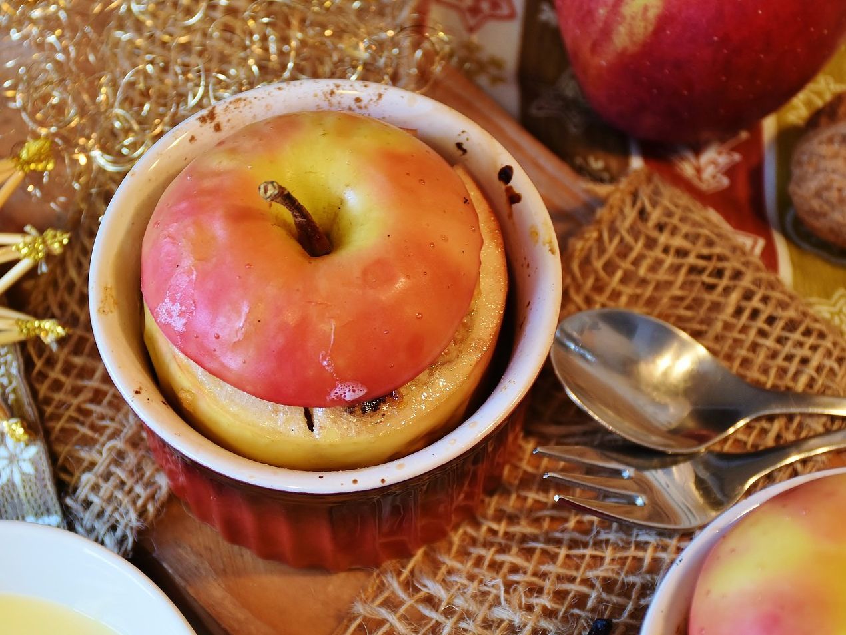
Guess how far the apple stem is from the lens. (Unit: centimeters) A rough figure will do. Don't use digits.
Twenty-three centimetres
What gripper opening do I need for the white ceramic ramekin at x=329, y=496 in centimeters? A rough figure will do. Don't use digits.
Nine centimetres
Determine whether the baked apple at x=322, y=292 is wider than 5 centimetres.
Yes
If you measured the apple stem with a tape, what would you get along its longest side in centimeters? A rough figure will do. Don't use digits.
Two centimetres
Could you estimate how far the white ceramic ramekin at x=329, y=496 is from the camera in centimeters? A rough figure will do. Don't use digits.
Twenty-four centimetres
